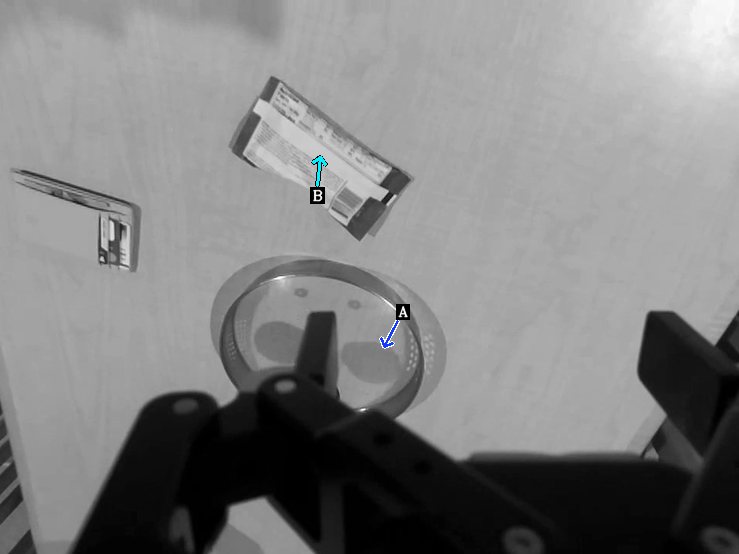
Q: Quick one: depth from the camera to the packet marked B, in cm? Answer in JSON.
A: {"estimate_cm": 46.1}
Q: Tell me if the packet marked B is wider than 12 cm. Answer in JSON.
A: {"estimate": false}
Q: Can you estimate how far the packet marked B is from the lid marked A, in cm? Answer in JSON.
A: {"estimate_cm": 21.3}
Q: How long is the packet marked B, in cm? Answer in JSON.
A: {"estimate_cm": 14.0}
